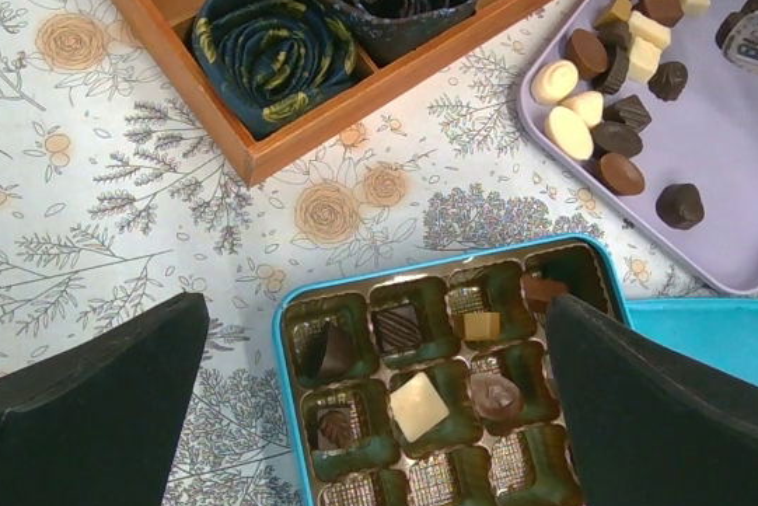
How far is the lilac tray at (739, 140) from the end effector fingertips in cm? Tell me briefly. The gap is 41.7 cm.
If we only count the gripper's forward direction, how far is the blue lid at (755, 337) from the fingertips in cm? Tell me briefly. Looks like 12.4 cm.
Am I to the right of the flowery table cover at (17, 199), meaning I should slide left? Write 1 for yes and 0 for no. 1
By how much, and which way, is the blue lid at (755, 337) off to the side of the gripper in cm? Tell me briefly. Looks like 25.5 cm to the right.
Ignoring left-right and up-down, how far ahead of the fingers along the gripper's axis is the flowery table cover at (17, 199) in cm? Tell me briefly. Approximately 13.7 cm.
